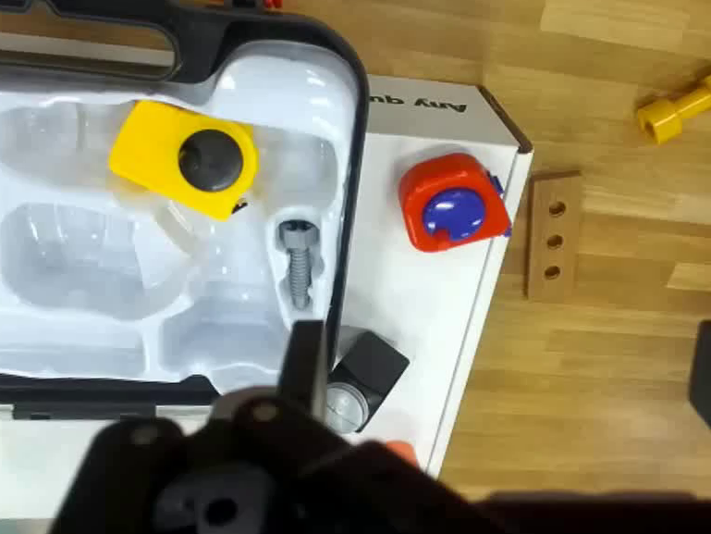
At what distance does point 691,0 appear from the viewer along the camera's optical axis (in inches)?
18.16

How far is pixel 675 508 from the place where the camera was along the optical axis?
9.2cm

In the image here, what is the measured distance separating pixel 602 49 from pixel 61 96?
362 mm

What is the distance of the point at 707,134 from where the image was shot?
0.521 m

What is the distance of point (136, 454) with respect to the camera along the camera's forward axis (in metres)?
0.104

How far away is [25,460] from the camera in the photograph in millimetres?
496

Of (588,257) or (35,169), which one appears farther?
(588,257)

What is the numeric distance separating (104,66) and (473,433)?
0.527 m

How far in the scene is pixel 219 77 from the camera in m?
0.299

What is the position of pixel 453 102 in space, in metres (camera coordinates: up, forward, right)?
(0.109, 0.445, 0.065)

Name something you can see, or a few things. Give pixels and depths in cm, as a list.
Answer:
- yellow peg (690, 105): 48.2 cm

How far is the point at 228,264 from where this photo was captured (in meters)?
0.397

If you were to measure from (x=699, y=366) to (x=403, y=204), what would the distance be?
9.16 inches

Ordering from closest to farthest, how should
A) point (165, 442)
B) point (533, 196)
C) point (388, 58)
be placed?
point (165, 442) → point (388, 58) → point (533, 196)

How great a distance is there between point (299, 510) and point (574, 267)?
20.35 inches

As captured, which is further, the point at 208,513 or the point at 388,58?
the point at 388,58

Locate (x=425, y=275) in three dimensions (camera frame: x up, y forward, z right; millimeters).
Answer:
(-5, 434, 45)

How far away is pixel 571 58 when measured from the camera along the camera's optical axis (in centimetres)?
47.9
